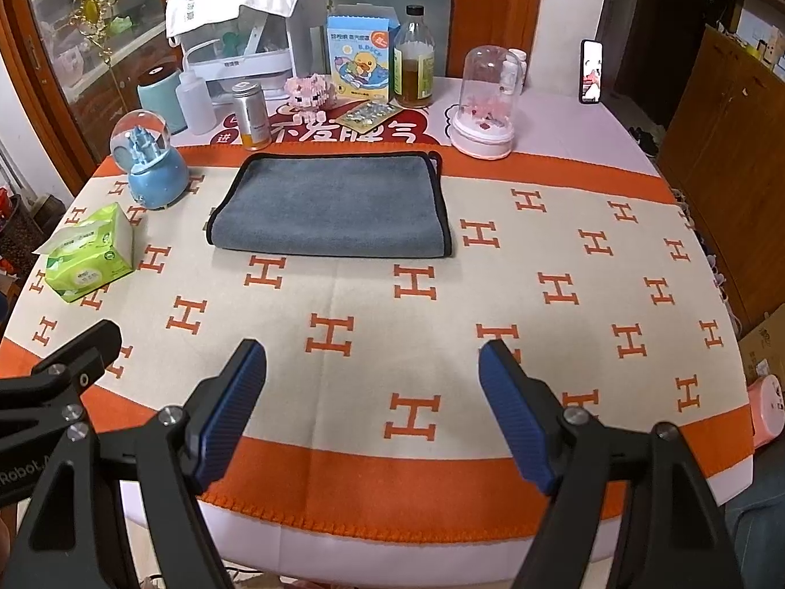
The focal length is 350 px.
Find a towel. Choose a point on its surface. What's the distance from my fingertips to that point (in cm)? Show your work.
Where the fingertips would meet: at (375, 346), depth ≈ 12.9 cm
Towel: at (333, 208), depth ≈ 44.9 cm
Ahead = object depth − fingertip depth = 44.9 − 12.9 = 32.0 cm
Right of the fingertips ≈ -5.1 cm
Down from the fingertips ≈ -8.9 cm
Total distance = √(ahead² + right² + down²) = √(32.0² + (-5.1)² + (-8.9)²) = 33.6 cm
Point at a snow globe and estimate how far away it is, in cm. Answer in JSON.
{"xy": [150, 162], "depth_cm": 43.3}
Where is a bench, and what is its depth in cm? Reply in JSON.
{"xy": [543, 314], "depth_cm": 35.8}
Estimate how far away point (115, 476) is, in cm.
6.6
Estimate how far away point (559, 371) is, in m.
0.315
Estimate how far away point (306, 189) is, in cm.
47.7
